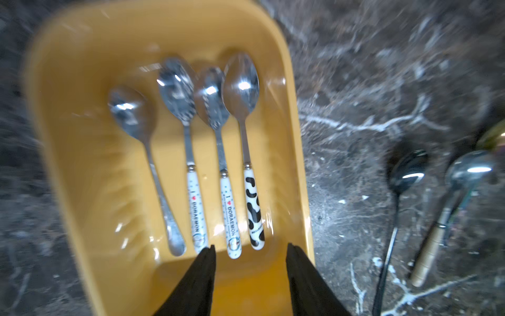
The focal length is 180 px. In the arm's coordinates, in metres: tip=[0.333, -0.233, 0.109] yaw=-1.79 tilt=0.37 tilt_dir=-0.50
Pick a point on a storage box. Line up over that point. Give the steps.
Storage box: pixel (96, 163)
Where the gripper would land: (238, 193)
Error right in the image ≈ -0.117 m
Error up in the image ≈ 0.038 m
Image right, in the arm's axes = (cos(yaw), sin(yaw)) = (cos(-1.79), sin(-1.79)) = (-0.217, -0.976)
Image up, in the arm's axes = (-sin(yaw), cos(yaw)) = (0.976, -0.217)
Move = error right * image right + error up * image up = -0.117 * (-0.217, -0.976) + 0.038 * (0.976, -0.217) = (0.062, 0.106) m
Target = tip + move = (0.333, -0.233) + (0.062, 0.106) = (0.395, -0.127) m
Length of the move = sqrt(0.062^2 + 0.106^2) = 0.123 m
Lined up to begin with (within 0.02 m)? 0.123 >= 0.02, so no
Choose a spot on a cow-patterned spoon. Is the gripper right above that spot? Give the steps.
Cow-patterned spoon: pixel (254, 207)
Where the gripper would land: (238, 193)
Error right in the image ≈ 0.015 m
Error up in the image ≈ -0.012 m
Image right, in the arm's axes = (cos(yaw), sin(yaw)) = (cos(-1.79), sin(-1.79)) = (-0.217, -0.976)
Image up, in the arm's axes = (-sin(yaw), cos(yaw)) = (0.976, -0.217)
Move = error right * image right + error up * image up = 0.015 * (-0.217, -0.976) + (-0.012) * (0.976, -0.217) = (-0.015, -0.012) m
Target = tip + move = (0.333, -0.233) + (-0.015, -0.012) = (0.318, -0.245) m
Length of the move = sqrt((-0.015)^2 + (-0.012)^2) = 0.019 m
Lined up (within 0.02 m)? 0.019 < 0.02, so yes
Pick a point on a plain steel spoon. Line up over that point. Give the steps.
Plain steel spoon: pixel (156, 177)
Where the gripper would land: (238, 193)
Error right in the image ≈ -0.082 m
Error up in the image ≈ 0.020 m
Image right, in the arm's axes = (cos(yaw), sin(yaw)) = (cos(-1.79), sin(-1.79)) = (-0.217, -0.976)
Image up, in the arm's axes = (-sin(yaw), cos(yaw)) = (0.976, -0.217)
Move = error right * image right + error up * image up = -0.082 * (-0.217, -0.976) + 0.020 * (0.976, -0.217) = (0.037, 0.076) m
Target = tip + move = (0.333, -0.233) + (0.037, 0.076) = (0.370, -0.157) m
Length of the move = sqrt(0.037^2 + 0.076^2) = 0.085 m
Lined up to begin with (within 0.02 m)? 0.085 >= 0.02, so no
